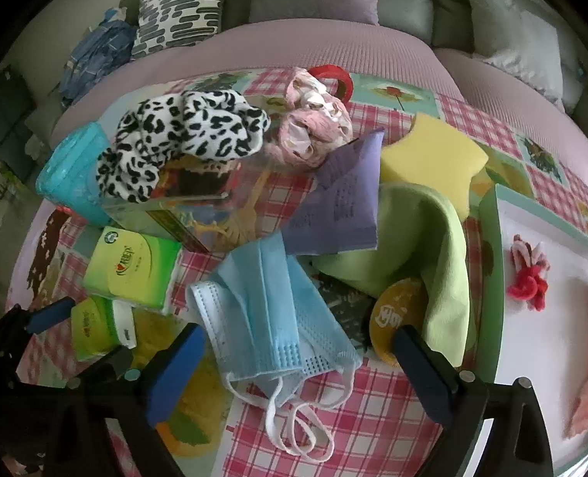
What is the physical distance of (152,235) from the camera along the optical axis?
14.1cm

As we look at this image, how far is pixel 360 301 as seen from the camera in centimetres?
13.3

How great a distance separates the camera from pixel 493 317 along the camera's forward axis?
0.098 m

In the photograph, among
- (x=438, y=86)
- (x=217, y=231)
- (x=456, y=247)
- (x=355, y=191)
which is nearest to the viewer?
(x=456, y=247)

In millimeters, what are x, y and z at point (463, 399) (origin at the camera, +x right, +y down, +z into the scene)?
(54, 50, 48)

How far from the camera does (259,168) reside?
176 mm

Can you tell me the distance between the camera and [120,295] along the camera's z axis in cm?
11.2

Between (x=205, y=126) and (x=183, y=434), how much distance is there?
17.4cm

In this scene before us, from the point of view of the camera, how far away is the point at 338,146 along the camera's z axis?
181mm

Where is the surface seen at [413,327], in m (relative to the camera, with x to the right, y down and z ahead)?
(0.057, 0.041, 0.097)

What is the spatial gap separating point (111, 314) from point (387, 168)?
20.9 centimetres

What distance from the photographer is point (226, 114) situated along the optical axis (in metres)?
0.088

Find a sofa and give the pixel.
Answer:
(293,47)

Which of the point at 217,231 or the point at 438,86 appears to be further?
the point at 438,86

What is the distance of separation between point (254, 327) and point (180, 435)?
0.099 m

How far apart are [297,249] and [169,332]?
0.102 m

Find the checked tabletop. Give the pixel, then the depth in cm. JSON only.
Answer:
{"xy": [370, 417], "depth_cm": 10.0}

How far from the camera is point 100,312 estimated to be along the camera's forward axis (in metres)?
0.120

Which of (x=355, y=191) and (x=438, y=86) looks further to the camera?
(x=438, y=86)
